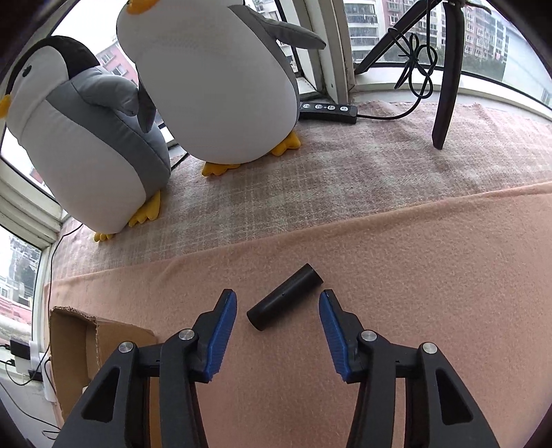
As for the black cylinder at (285, 296) and the black remote at (328, 110), the farther away is the black remote.
The camera's distance to the pink blanket at (431, 276) comes out to 11.5 centimeters.
Tip to tip, the black cylinder at (285, 296) measures about 5.1 centimeters.
